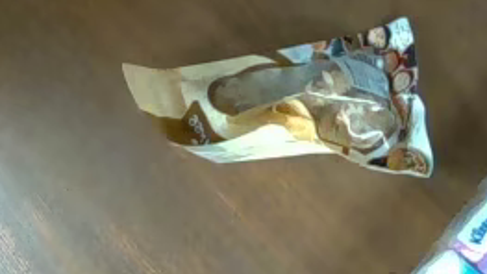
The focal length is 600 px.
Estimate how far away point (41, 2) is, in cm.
50.6
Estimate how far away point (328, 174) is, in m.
0.45
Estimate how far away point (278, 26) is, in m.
0.48
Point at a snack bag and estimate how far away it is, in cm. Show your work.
Position in the image: (319, 97)
Edge pixels: (168, 137), (416, 96)
Size in pixels = sqrt((416 - 168)^2 + (137 - 96)^2) = 251 px
Physical size: about 17.4 cm
Depth = focal length * physical size / size in pixels = 600 * 17.4 / 251 = 41.6 cm
